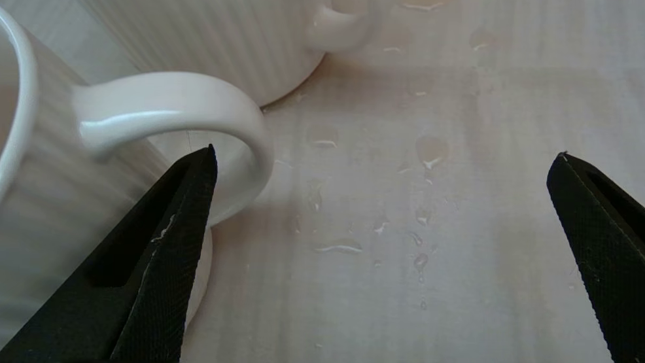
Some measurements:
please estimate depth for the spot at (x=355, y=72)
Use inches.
approx. 7.2 inches

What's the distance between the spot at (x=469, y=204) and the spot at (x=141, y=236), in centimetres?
approx. 11.0 centimetres

